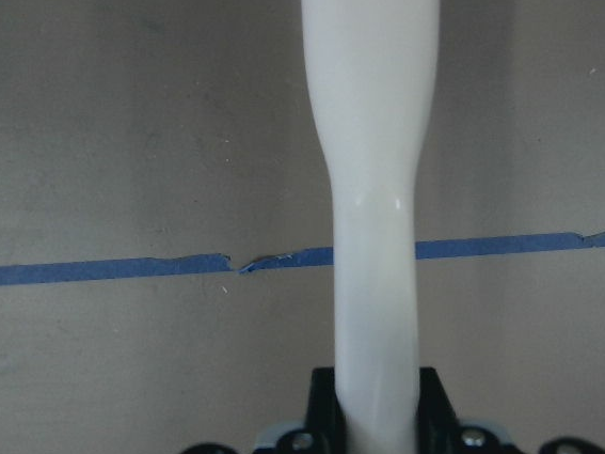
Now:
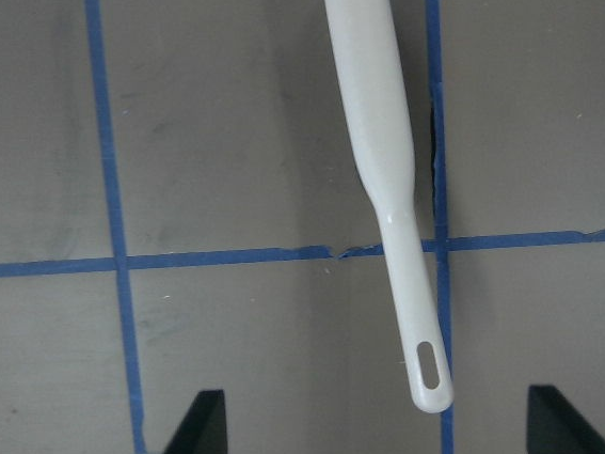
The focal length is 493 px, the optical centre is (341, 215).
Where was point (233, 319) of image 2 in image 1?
[88, 358]
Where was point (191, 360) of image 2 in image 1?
[31, 413]
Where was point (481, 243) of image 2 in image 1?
[444, 249]
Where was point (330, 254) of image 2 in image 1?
[228, 267]
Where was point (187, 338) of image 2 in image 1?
[22, 384]
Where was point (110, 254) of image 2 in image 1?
out of view
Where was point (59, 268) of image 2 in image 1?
out of view
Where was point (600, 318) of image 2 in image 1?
[593, 345]
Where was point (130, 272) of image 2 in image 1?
out of view
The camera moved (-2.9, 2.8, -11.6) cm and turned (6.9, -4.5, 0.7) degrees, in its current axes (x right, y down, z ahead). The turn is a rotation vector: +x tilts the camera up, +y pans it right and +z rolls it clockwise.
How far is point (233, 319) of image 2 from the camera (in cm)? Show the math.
Same point in image 1: (88, 358)
Lens distortion: small
Corrected for the turn = (88, 358) rotated by (-6.9, 4.5, -0.7) degrees = (128, 421)
Parallax in x = 128 - 233 = -105 px
Pixels from centre = 128 - 341 = -213 px
Depth = (focal length * move right - pixels from centre * move ahead) / parallax = (493 * (-2.9) - (-213) * (-11.6)) / (-105) = (-1429.7 - 2470.8) / (-105) = -3900.5 / (-105) = 37.1 cm
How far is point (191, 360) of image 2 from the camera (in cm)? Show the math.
Same point in image 1: (31, 413)
Lens distortion: small
Corrected for the turn = (31, 413) rotated by (-6.9, 4.5, -0.7) degrees = (70, 478)
Parallax in x = 70 - 191 = -121 px
Pixels from centre = 70 - 341 = -271 px
Depth = (focal length * move right - pixels from centre * move ahead) / parallax = (493 * (-2.9) - (-271) * (-11.6)) / (-121) = (-1429.7 - 3143.6) / (-121) = -4573.3 / (-121) = 37.8 cm
